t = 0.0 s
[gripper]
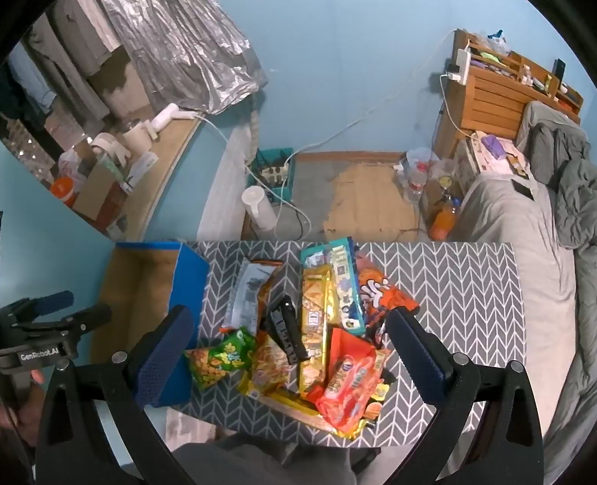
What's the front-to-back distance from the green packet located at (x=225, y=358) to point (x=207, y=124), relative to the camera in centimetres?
56.5 centimeters
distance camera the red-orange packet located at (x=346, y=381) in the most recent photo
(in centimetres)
30.5 centimeters
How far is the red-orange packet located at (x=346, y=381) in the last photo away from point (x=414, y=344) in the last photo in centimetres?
28.0 centimeters
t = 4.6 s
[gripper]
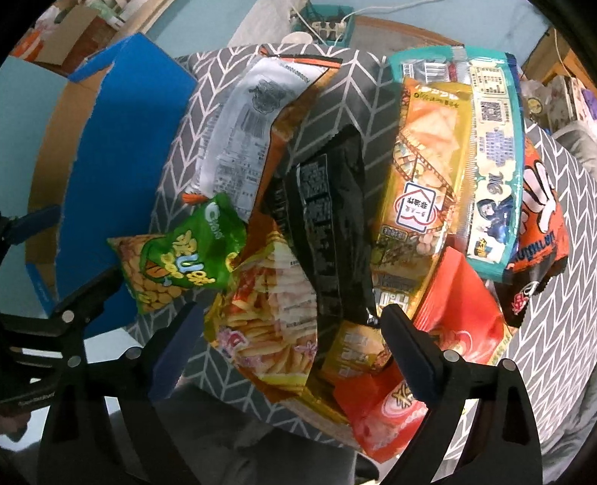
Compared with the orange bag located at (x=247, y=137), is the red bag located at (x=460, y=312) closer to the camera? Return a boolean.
True
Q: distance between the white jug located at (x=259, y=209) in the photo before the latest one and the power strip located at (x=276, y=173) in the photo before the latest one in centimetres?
38.5 centimeters
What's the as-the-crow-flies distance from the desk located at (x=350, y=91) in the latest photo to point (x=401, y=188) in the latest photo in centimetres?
12.4 centimeters
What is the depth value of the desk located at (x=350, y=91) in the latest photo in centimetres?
17.6 centimeters
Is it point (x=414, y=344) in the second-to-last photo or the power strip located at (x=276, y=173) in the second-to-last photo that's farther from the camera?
The power strip located at (x=276, y=173) in the second-to-last photo
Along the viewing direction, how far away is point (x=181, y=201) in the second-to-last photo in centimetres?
77.6 centimeters
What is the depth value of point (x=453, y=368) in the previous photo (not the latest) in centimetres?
6.0 centimeters
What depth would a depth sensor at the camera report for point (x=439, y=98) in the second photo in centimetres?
9.1 centimeters
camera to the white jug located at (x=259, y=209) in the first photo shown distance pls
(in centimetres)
114.6 centimeters
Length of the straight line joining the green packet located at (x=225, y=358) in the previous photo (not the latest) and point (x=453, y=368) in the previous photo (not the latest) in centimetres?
36.6 centimeters
